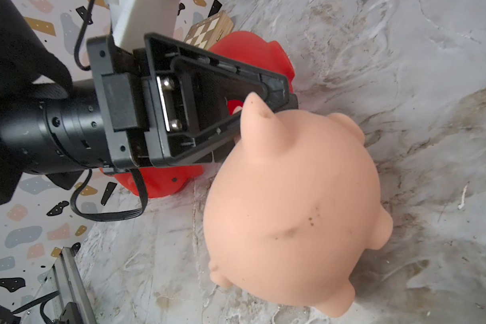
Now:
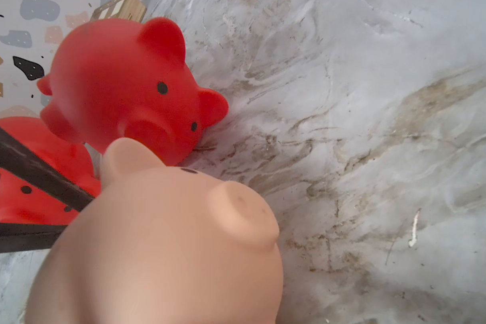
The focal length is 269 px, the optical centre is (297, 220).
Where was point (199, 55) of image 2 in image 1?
hidden
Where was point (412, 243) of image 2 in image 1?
[461, 206]
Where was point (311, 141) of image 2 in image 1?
[379, 131]
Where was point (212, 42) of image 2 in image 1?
[294, 53]
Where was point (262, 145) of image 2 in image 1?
hidden
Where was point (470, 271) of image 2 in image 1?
out of view
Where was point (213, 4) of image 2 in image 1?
[295, 22]
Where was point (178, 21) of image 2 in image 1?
[263, 36]
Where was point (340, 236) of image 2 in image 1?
[401, 202]
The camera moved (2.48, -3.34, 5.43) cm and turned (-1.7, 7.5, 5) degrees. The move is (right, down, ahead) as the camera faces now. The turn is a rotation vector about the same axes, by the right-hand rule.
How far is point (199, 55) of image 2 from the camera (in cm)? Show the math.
In image 1: hidden, so can't triangulate
Depth ≈ 30.5 cm
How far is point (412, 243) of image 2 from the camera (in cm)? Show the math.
In image 1: (461, 206)
Lens distortion: small
Corrected for the turn = (461, 206) rotated by (1.7, -7.5, -5) degrees = (414, 187)
Parallax in y = 187 - 243 = -56 px
Pixels from centre = 187 - 220 = -33 px
Depth = (focal length × move down - pixels from centre × move ahead) / parallax = (269 × (-3.34) - (-33) × 5.43) / (-56) = (-898.46 - (-179.19)) / (-56) = -719.27 / (-56) = 12.8 cm
